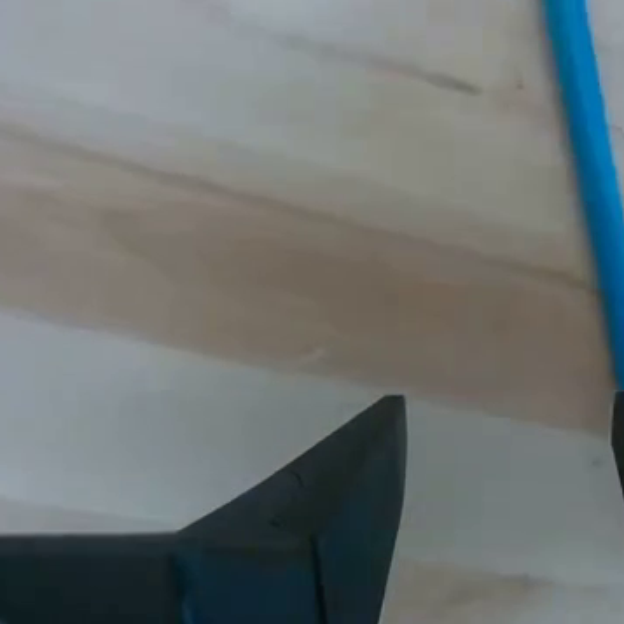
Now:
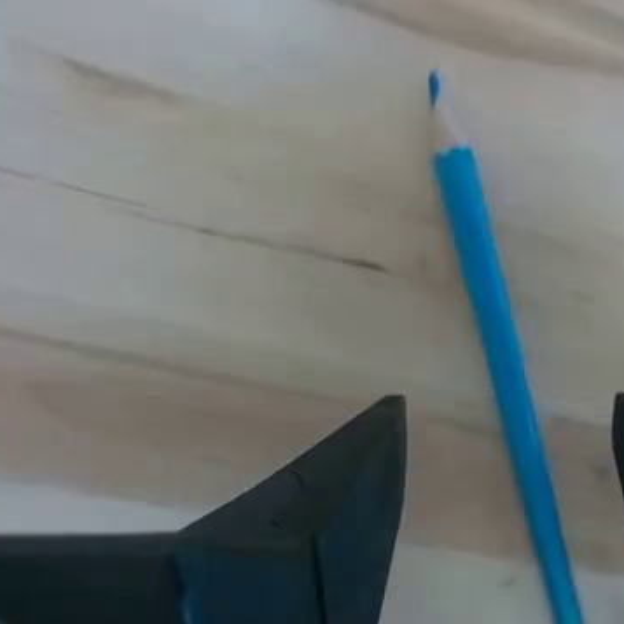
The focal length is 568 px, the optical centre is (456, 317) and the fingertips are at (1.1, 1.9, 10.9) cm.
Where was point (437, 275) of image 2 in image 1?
[533, 98]
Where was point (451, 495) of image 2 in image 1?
[538, 360]
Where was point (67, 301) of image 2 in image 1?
[146, 119]
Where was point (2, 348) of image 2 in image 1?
[79, 173]
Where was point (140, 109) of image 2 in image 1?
out of view
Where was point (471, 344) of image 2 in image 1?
[566, 183]
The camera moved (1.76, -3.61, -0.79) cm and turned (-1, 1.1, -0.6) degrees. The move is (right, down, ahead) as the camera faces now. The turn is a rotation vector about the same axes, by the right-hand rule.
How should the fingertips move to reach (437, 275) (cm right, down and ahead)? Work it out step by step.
Match in image 1: (533, 98)
Lens distortion: small
Without the rotation = (533, 98) rotated by (1, -1.1, 0.6) degrees = (525, 88)
Parallax in y = 88 - 275 = -187 px
Pixels from centre = 88 - 317 = -229 px
Depth = (focal length * move down - pixels from centre * move ahead) / parallax = (568 * (-3.61) - (-229) * (-0.79)) / (-187) = (-2050.48 - 180.91) / (-187) = -2231.39 / (-187) = 11.9 cm
Right of the camera = (x - centre x) * depth / focal length = (437 - 456) * 11.9 / 568 = -0.4 cm
Down from the camera = (y - centre y) * depth / focal length = (275 - 317) * 11.9 / 568 = -0.9 cm
Offset = (right, down, depth) - fingertips = (-0.4, -0.9, 11.9) - (1.1, 1.9, 10.9) = (-1.5, -2.8, 1.0) cm
If I closed now, would that point be between the fingertips? no
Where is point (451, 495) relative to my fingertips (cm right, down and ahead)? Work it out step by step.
Match in image 1: (538, 360)
Lens distortion: small
Without the rotation = (538, 360) rotated by (1, -1.1, 0.6) degrees = (526, 351)
Parallax in y = 351 - 495 = -144 px
Pixels from centre = 351 - 317 = 34 px
Depth = (focal length * move down - pixels from centre * move ahead) / parallax = (568 * (-3.61) - 34 * (-0.79)) / (-144) = (-2050.48 - (-26.86)) / (-144) = -2023.62 / (-144) = 14.1 cm
Right of the camera = (x - centre x) * depth / focal length = (451 - 456) * 14.1 / 568 = -0.1 cm
Down from the camera = (y - centre y) * depth / focal length = (495 - 317) * 14.1 / 568 = 4.4 cm
Offset = (right, down, depth) - fingertips = (-0.1, 4.4, 14.1) - (1.1, 1.9, 10.9) = (-1.2, 2.5, 3.2) cm
If I closed now, would that point be between the fingertips? no
